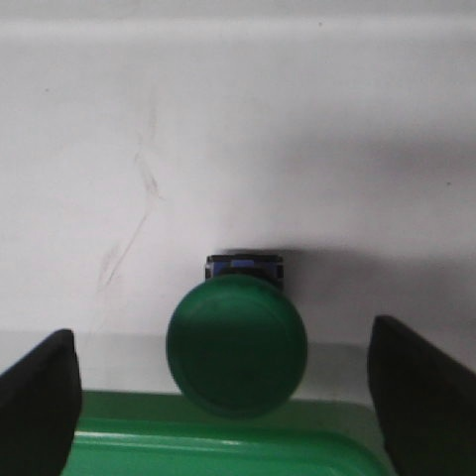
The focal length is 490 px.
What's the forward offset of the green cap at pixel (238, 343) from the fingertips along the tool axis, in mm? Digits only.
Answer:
15
